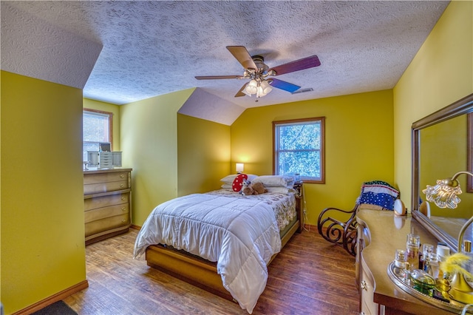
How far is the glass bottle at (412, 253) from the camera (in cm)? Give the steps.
Edges: (413, 234), (412, 269)
Real size ≈ 19.7 cm
Apparent size = √((413 - 412)² + (269 - 234)²) = 35 px
Focal length ≈ 200 px
Depth = focal length × real size / apparent size = 200 × 19.7 / 35 = 112.6 cm
